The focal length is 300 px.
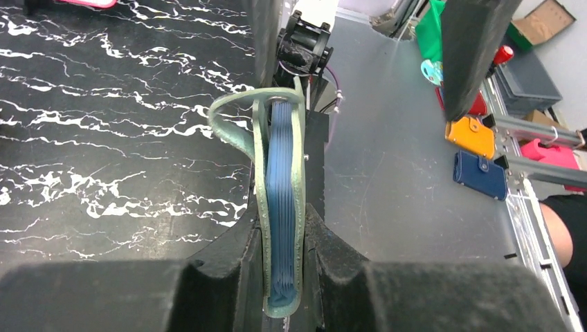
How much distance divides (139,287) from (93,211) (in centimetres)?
45.0

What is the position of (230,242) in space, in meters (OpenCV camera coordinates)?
(-0.017, 0.022, 0.089)

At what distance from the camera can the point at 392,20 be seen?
0.723 meters

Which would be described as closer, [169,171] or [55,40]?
[169,171]

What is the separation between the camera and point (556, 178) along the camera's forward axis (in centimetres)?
64.6

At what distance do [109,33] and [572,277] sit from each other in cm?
103.7

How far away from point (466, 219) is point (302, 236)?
1.848 ft

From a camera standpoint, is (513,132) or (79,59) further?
(513,132)

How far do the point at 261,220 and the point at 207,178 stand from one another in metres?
0.376

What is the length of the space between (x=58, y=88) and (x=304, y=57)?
39.2 cm

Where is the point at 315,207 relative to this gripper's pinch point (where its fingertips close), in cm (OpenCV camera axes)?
(4.8, 4.5, 33.7)

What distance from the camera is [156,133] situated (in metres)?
0.476

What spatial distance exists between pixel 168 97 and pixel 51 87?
0.573 feet

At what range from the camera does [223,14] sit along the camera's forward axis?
2.070 feet

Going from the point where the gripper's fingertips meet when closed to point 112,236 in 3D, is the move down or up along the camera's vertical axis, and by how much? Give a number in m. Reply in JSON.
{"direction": "down", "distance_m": 0.073}

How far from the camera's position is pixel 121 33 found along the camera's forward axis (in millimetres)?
544

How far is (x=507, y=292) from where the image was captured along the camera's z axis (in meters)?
0.031

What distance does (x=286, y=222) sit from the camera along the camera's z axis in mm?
107

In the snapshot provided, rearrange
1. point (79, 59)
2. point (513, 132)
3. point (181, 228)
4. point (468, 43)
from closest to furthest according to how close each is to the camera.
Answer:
point (468, 43)
point (181, 228)
point (79, 59)
point (513, 132)

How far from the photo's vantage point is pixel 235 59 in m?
0.584

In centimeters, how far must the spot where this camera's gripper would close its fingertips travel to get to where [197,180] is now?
33.8

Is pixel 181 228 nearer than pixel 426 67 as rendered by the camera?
Yes

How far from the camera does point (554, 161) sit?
26.93 inches

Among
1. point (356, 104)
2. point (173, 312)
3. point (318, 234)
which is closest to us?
point (173, 312)

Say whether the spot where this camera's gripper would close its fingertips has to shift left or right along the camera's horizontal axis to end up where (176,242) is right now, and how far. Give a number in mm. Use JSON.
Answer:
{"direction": "left", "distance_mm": 153}

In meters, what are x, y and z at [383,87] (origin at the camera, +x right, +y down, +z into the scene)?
(0.208, -0.179, 0.654)

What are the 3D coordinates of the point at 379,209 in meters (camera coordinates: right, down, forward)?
(0.158, 0.071, 0.516)
